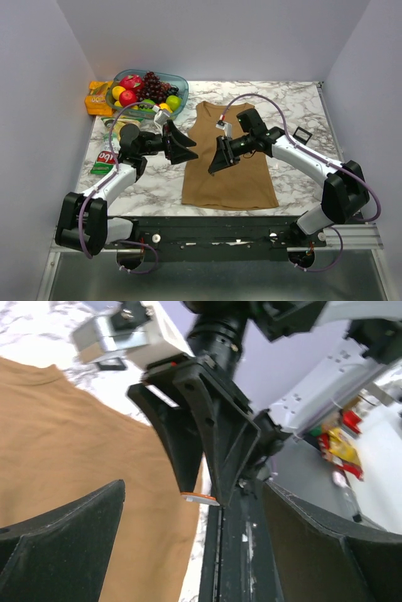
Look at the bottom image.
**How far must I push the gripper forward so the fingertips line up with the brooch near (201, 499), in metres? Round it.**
0.04 m

